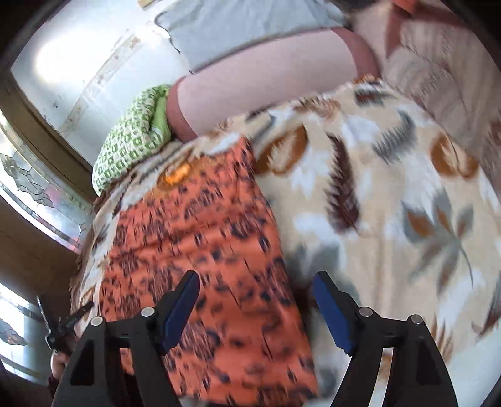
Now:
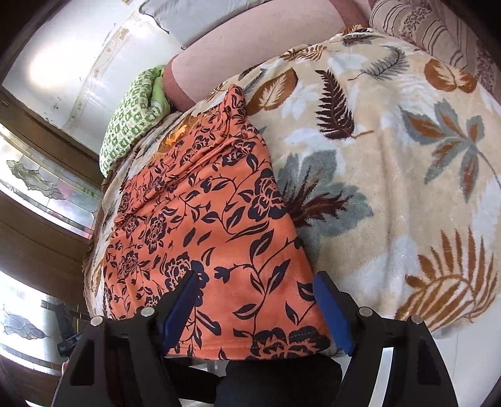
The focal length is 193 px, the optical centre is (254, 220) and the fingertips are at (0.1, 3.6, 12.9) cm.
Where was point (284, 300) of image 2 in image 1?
[287, 367]
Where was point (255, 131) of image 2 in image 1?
[265, 204]
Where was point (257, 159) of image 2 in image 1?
[269, 242]
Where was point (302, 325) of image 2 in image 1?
[299, 386]
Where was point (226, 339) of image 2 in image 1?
[235, 388]
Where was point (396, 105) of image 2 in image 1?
[400, 201]
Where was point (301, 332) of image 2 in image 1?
[298, 389]
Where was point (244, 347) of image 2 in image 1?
[251, 396]
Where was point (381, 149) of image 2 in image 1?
[379, 253]
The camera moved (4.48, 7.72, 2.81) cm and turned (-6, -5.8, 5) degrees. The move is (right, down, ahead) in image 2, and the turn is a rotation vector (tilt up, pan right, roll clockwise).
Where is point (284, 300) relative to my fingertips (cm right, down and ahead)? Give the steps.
In image 1: (287, 367)
Lens distortion: too large to triangulate
Estimated depth ≈ 15.6 cm
Right of the camera ≈ 2.7 cm
Down from the camera ≈ 7.0 cm
From the fingertips = (right, down, depth) - fingertips = (2.7, 7.0, 15.6) - (0.1, 3.6, 12.9) = (2.6, 3.4, 2.7) cm
Would the fingertips close on that exact spot? no
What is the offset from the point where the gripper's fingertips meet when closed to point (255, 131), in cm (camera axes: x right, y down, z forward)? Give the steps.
In image 1: (265, 204)
Lens distortion: too large to triangulate
Estimated depth ≈ 27.8 cm
Right of the camera ≈ 0.2 cm
Down from the camera ≈ -13.9 cm
From the fingertips = (right, down, depth) - fingertips = (0.2, -13.9, 27.8) - (0.1, 3.6, 12.9) = (0.1, -17.5, 14.9) cm
Would the fingertips close on that exact spot? no
